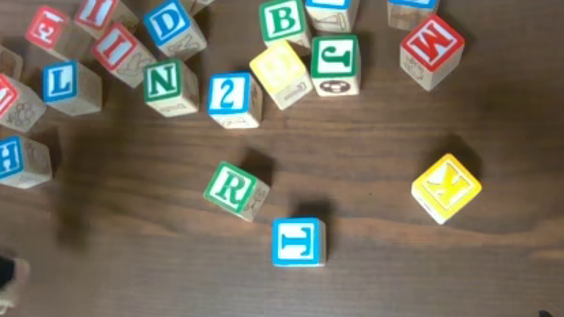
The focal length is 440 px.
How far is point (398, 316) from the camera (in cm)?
29.3
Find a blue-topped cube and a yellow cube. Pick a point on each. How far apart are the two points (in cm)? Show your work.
Blue-topped cube: at (297, 233), depth ≈ 28.3 cm
Yellow cube: at (278, 68), depth ≈ 30.0 cm
Offset in the image plane ≈ 11.2 cm
Depth offset = 30.0 - 28.3 = 1.7 cm
Distance = √(offset in the image plane² + depth offset²) = √(11.2² + 1.7²) = 11.3 cm
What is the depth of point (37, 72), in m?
0.381
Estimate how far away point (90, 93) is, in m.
0.348
